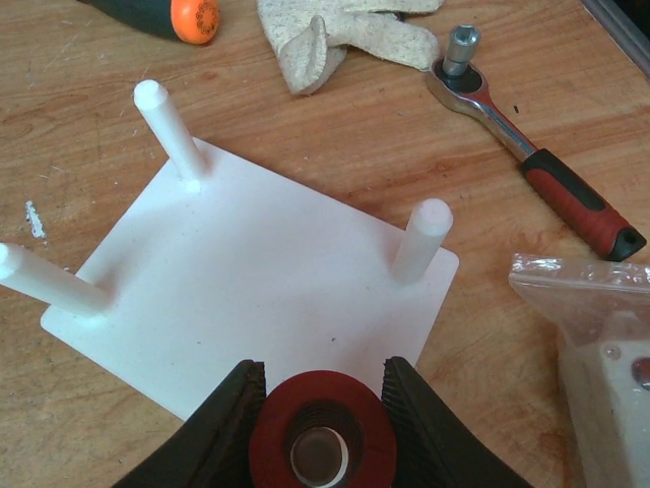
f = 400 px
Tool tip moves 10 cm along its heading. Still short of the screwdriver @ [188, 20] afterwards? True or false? true
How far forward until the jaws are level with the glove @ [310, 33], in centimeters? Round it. approx. 16 cm
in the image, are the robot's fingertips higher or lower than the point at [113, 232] lower
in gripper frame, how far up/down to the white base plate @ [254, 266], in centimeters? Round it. 2 cm down
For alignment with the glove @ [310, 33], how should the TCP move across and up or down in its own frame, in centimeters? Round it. 1 cm to the left and 8 cm up
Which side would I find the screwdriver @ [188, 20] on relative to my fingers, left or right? left
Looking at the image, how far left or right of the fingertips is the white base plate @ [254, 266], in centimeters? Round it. 3 cm to the left
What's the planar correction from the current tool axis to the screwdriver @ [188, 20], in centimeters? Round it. 9 cm to the left and 9 cm up
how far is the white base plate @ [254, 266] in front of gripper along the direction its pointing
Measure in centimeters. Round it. approx. 9 cm
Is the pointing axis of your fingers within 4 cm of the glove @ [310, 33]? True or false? false
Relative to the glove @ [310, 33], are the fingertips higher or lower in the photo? lower
